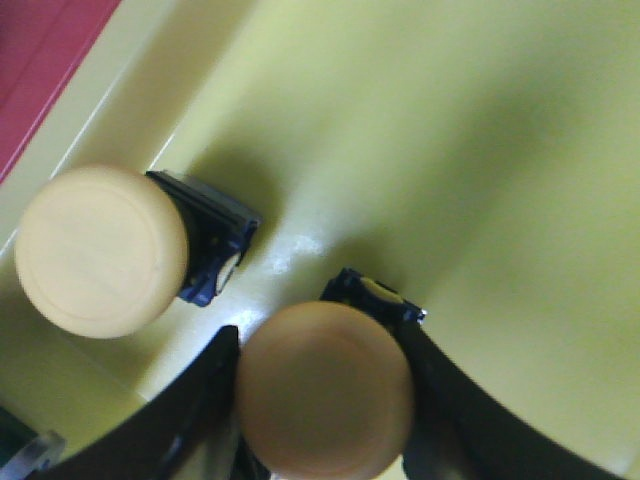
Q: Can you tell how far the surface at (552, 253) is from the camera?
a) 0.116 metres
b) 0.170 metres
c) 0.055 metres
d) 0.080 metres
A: b
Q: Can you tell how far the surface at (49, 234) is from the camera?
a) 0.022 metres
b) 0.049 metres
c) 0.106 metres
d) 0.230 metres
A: c
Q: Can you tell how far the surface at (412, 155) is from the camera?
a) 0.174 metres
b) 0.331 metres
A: a
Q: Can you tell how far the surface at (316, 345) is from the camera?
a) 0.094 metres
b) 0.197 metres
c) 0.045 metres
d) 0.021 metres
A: a
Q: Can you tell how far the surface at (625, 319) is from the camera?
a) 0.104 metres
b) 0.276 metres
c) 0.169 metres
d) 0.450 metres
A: c
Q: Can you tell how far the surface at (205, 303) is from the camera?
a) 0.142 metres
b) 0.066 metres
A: a
